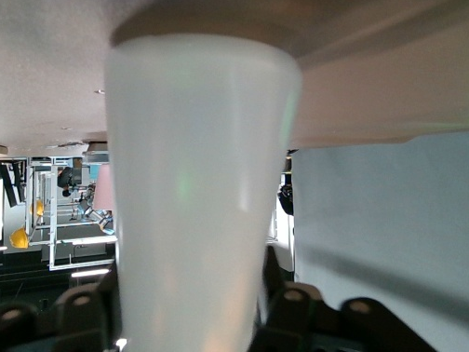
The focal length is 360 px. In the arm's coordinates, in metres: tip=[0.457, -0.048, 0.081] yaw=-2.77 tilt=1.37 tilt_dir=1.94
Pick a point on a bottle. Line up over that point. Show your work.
Bottle: pixel (202, 185)
Going straight down, the gripper lands at: (197, 76)
Gap right in the picture ≈ 0.004 m
Gap up in the picture ≈ 0.060 m, ignoring height (the point only appears below the landing spot because of the viewpoint)
Picture right, in the arm's axes = (cos(yaw), sin(yaw)) = (cos(-2.77), sin(-2.77)) = (-0.932, -0.363)
Picture up, in the arm's axes = (-sin(yaw), cos(yaw)) = (0.363, -0.932)
Move = gap right * picture right + gap up * picture up = 0.004 * (-0.932, -0.363) + 0.060 * (0.363, -0.932) = (0.018, -0.057) m
Target = tip + move = (0.457, -0.048) + (0.018, -0.057) = (0.475, -0.105) m
Length of the move = sqrt(0.018^2 + (-0.057)^2) = 0.060 m
Lined up before the move (within 0.02 m)? 0.060 >= 0.02, so no
